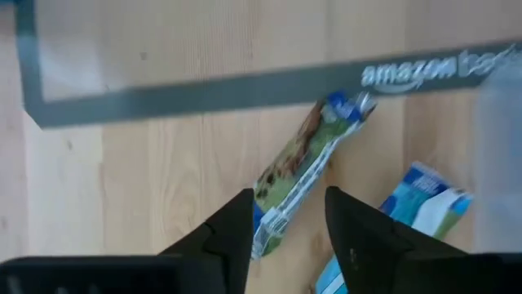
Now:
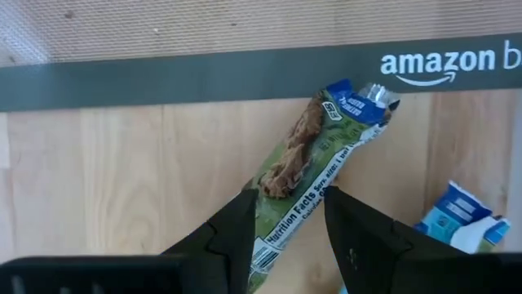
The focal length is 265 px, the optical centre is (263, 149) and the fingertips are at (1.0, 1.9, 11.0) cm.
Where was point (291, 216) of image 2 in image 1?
[295, 190]
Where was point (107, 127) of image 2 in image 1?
[166, 132]
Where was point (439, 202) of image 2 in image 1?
[405, 179]
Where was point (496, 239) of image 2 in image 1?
[461, 211]
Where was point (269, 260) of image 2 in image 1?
[281, 224]
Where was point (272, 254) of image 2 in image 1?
[282, 220]
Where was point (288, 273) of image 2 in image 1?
[296, 238]
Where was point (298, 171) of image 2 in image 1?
[301, 158]
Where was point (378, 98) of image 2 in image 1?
[363, 102]
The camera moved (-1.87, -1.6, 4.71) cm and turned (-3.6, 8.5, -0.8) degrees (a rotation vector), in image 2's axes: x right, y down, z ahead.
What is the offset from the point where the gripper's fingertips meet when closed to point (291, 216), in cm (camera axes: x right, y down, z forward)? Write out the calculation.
Match in image 1: (295, 190)
Lens distortion: small
Corrected for the turn = (295, 190) rotated by (3.6, -8.5, 0.8) degrees = (255, 173)
Parallax in y = 173 - 216 = -43 px
Pixels from centre = 173 - 149 = 24 px
Depth = (focal length * move down - pixels from centre * move ahead) / parallax = (265 * (-1.6) - 24 * 4.71) / (-43) = (-424 - 113.04) / (-43) = -537.04 / (-43) = 12.5 cm
Right of the camera = (x - centre x) * depth / focal length = (291 - 263) * 12.5 / 265 = 1.3 cm
Down from the camera = (y - centre y) * depth / focal length = (216 - 149) * 12.5 / 265 = 3.2 cm
Offset = (right, down, depth) - fingertips = (1.3, 3.2, 12.5) - (1.0, 1.9, 11.0) = (0.3, 1.3, 1.5) cm
Would closing now pinch that exact spot? maybe
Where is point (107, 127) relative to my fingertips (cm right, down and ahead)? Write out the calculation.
Match in image 1: (166, 132)
Lens distortion: small, but the point shifts too little to triangulate reliably
Depth: about 15.1 cm
Right of the camera = (x - centre x) * depth / focal length = (107 - 263) * 15.1 / 265 = -8.9 cm
Down from the camera = (y - centre y) * depth / focal length = (127 - 149) * 15.1 / 265 = -1.3 cm
Offset = (right, down, depth) - fingertips = (-8.9, -1.3, 15.1) - (1.0, 1.9, 11.0) = (-9.9, -3.2, 4.1) cm
Would closing now pinch that exact spot? no
